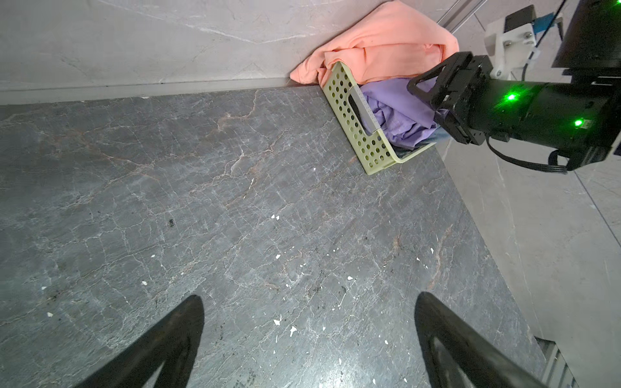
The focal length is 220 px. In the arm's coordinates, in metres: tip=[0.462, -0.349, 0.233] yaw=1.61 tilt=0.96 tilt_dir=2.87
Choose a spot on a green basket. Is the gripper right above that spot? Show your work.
Green basket: pixel (374, 150)
Spot straight below the gripper: (239, 298)
Error right in the picture ≈ 0.197 m
Error up in the picture ≈ 0.219 m
Picture right, in the arm's axes = (cos(yaw), sin(yaw)) = (cos(1.61), sin(1.61)) = (-0.039, 0.999)
Picture up, in the arm's axes = (-sin(yaw), cos(yaw)) = (-0.999, -0.039)
Move = error right × picture right + error up × picture up = 0.197 × (-0.039, 0.999) + 0.219 × (-0.999, -0.039) = (-0.226, 0.188) m
New position = tip + move = (0.462, -0.349) + (-0.226, 0.188) = (0.236, -0.161) m
Distance to move = √((-0.226)² + 0.188²) = 0.294 m
Lined up (within 0.02 m)? 0.294 ≥ 0.02, so no
